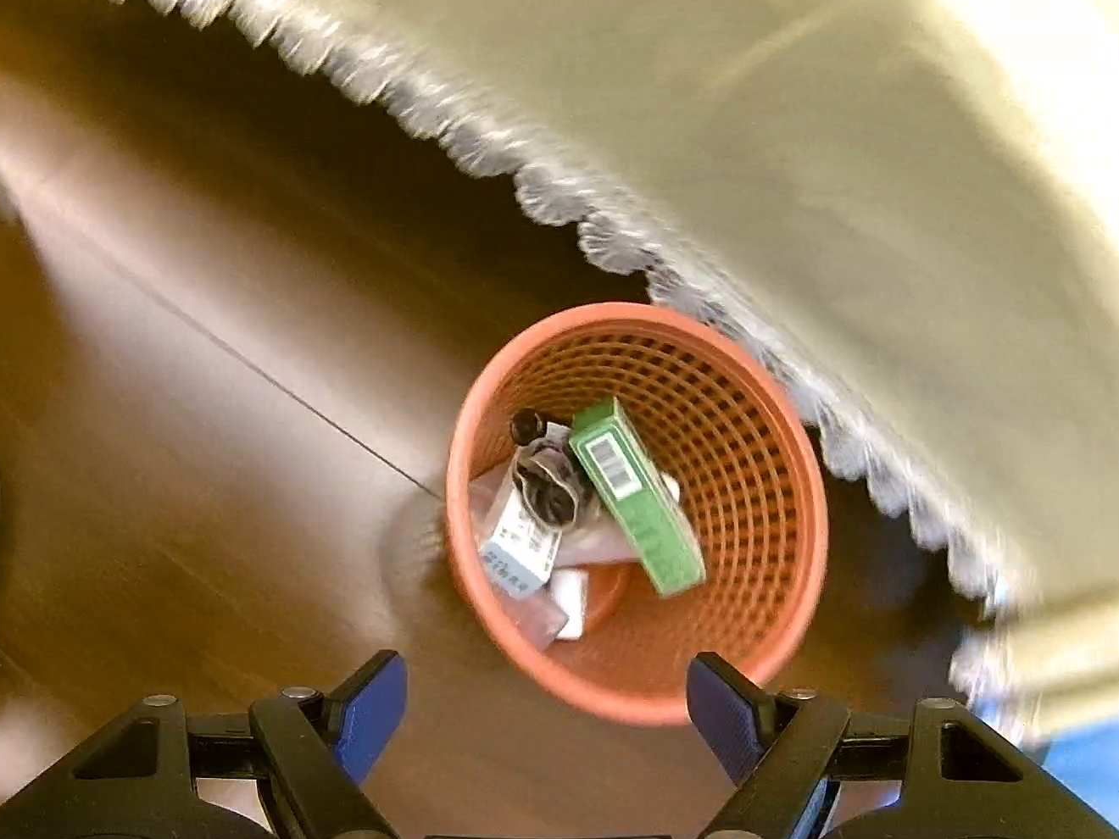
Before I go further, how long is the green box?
It comes to about 4.4 in.

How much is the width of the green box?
It measures about 1.2 in.

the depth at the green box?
Somewhere near 12.6 in.

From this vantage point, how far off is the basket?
13.7 in from the camera.

